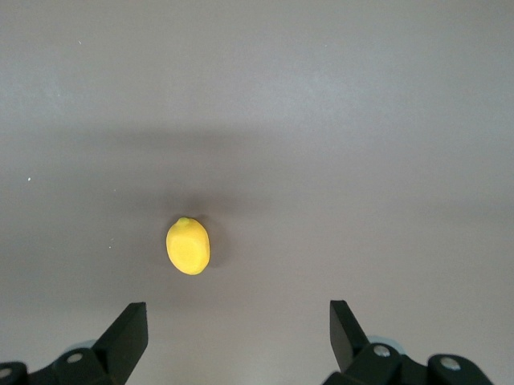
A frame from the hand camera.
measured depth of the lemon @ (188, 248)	45.1 cm
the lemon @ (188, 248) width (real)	6.2 cm
